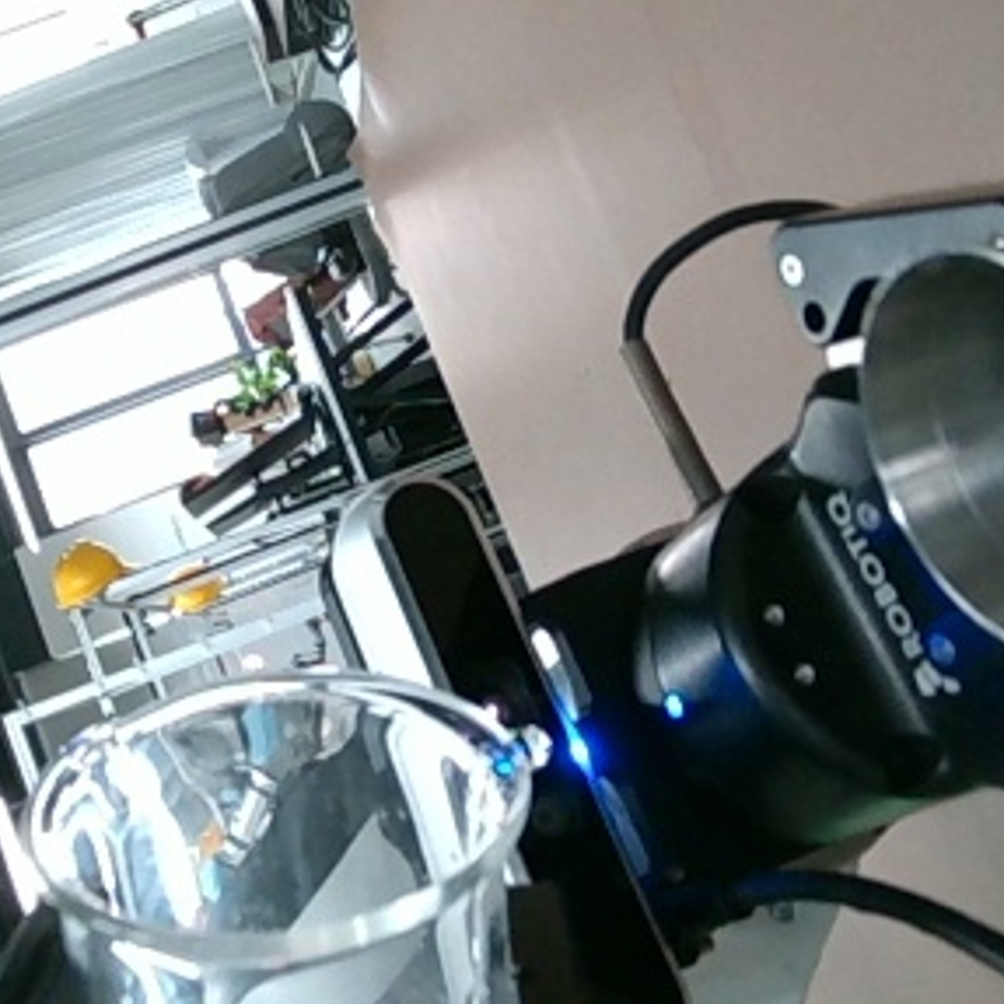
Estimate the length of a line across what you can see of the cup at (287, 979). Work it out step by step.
Physical size ≈ 4.4 cm
Edge pixels: (82, 979), (512, 979)
Size in pixels = 512 - 82 = 430 px
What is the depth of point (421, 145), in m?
1.078
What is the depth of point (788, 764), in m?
0.236
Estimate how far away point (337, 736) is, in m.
0.166
